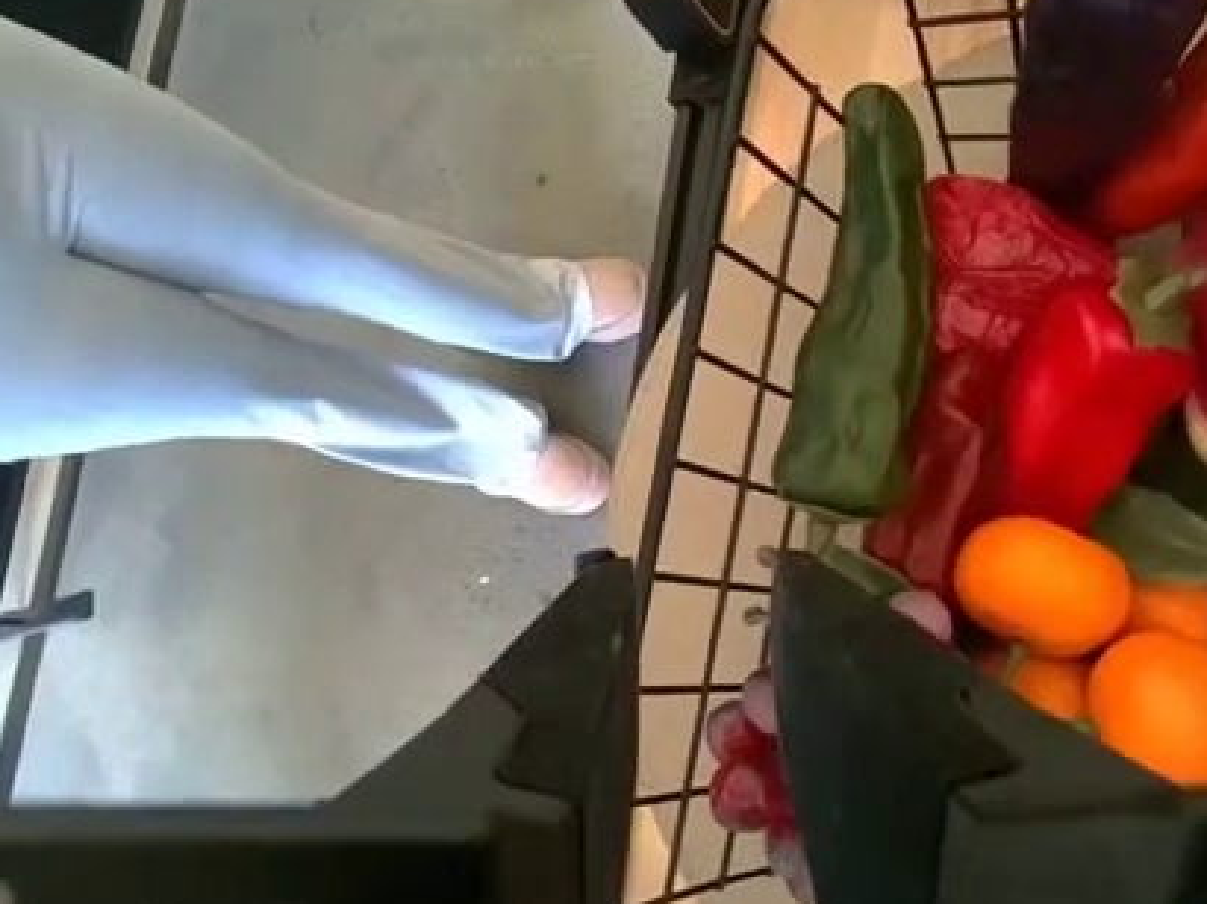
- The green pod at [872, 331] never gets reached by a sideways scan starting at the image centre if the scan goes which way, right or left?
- left
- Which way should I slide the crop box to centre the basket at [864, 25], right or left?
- right
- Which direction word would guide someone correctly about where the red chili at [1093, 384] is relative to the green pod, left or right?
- right
